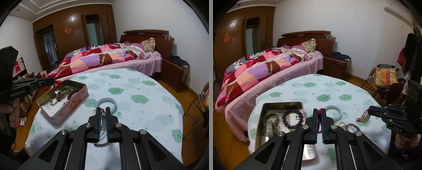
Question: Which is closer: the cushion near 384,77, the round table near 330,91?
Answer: The closer one is the round table.

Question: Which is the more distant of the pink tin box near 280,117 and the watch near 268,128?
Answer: The more distant is the pink tin box.

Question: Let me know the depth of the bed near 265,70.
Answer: The bed near 265,70 sits about 0.735 m away.

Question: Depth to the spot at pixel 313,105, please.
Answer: I'd estimate 0.328 m.

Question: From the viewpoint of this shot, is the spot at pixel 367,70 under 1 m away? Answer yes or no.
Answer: No

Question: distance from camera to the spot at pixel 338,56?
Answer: The spot at pixel 338,56 sits about 1.576 m away.

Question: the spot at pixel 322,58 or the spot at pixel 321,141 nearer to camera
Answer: The spot at pixel 321,141.

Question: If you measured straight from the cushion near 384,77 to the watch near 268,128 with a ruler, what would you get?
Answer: Roughly 1.298 m in a straight line.

